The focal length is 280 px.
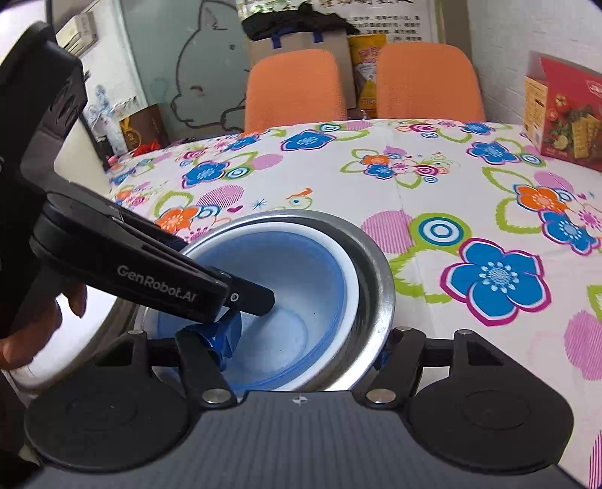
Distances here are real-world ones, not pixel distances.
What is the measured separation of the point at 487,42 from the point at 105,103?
2371 mm

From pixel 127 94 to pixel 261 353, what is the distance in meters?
2.087

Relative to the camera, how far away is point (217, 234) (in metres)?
0.162

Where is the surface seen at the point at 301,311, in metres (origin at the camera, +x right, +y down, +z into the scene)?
(0.000, 0.035, 0.150)

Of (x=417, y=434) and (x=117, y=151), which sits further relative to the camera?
(x=117, y=151)

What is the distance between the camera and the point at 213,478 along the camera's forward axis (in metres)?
0.032

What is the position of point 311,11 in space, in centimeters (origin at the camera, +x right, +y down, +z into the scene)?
(4.5, -102.7, 91.6)

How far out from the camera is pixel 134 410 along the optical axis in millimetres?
44

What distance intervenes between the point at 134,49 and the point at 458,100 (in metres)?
1.835

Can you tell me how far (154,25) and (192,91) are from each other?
54.7cm

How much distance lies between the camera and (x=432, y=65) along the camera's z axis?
70.2 cm

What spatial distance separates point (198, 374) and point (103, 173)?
0.561m

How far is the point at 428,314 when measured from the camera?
6.34 inches

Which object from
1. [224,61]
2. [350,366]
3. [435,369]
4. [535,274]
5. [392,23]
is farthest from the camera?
[224,61]

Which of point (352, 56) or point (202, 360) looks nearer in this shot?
point (202, 360)

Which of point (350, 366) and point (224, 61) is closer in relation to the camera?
point (350, 366)

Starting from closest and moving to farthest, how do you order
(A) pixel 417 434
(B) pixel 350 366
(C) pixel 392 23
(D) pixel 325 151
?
(A) pixel 417 434
(B) pixel 350 366
(D) pixel 325 151
(C) pixel 392 23

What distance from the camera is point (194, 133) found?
159.5 centimetres

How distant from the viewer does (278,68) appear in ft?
2.682

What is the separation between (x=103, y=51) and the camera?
1.233 metres

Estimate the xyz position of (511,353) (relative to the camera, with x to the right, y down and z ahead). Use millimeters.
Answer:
(126, 64, 124)

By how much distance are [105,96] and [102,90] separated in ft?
0.198

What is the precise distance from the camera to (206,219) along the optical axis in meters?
0.298
